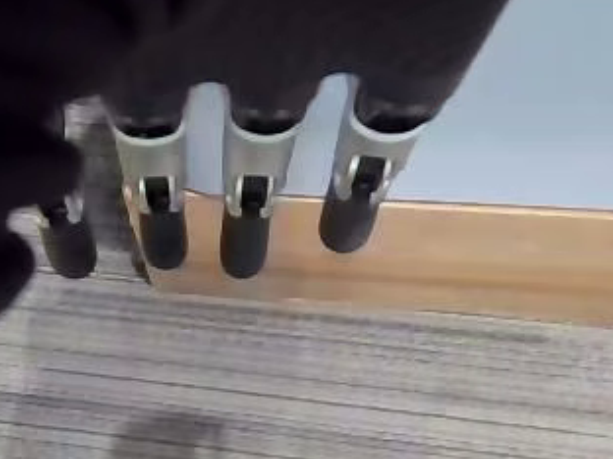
Input: What's the camera depth reading for the spot at pixel (470,440) (inches)?
Output: 25.3
Input: Which is further off, the spot at pixel (570,175) or the spot at pixel (44,346)?
Output: spot at pixel (44,346)
Input: Compared with the spot at pixel (344,308), is the spot at pixel (358,30) farther from the camera? (yes/no)
Output: No.
Input: Next: the spot at pixel (608,59) or the spot at pixel (46,306), which is closer to the camera?
Output: spot at pixel (608,59)
Input: Distance, the spot at pixel (470,440) to the spot at pixel (570,175) (inches)?
Output: 11.1
Input: Tell me how far it is between the spot at pixel (608,59) and the spot at pixel (46,306). (Unit: inches)
Output: 20.8
